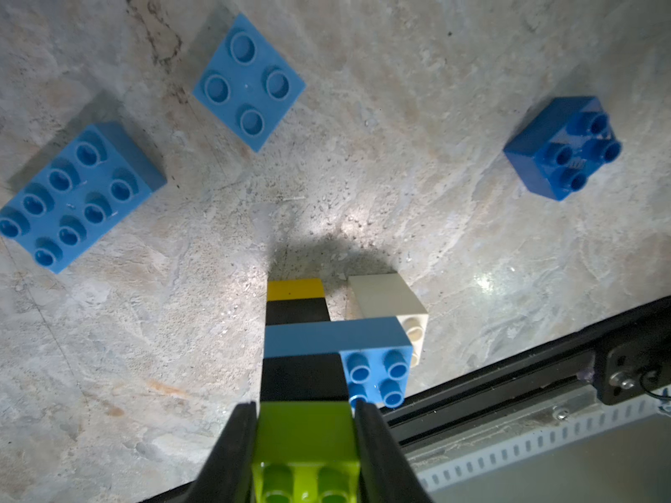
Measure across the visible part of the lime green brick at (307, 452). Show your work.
True size ~ 2.6 cm
Opposite edges: (254, 452), (357, 452)
Size in the image = 357 - 254 = 103 px
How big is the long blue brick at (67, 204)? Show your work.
True size ~ 6.6 cm
Opposite edges: (21, 244), (136, 146)
Size in the image = sqrt((136 - 21)**2 + (244 - 146)**2) = 151 px
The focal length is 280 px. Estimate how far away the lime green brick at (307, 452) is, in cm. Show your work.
Distance from the camera = focal length * true size / size in the image = 280 * 2.6 / 103 = 7.1 cm
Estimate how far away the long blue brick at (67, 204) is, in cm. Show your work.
Distance from the camera = focal length * true size / size in the image = 280 * 6.6 / 151 = 12.2 cm
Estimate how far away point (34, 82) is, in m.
0.115
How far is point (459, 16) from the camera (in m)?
0.118
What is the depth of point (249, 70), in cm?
10.3
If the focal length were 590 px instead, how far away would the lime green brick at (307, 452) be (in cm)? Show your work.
Distance from the camera = focal length * true size / size in the image = 590 * 2.6 / 103 = 14.9 cm
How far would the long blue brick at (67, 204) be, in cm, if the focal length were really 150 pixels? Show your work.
Distance from the camera = focal length * true size / size in the image = 150 * 6.6 / 151 = 6.6 cm
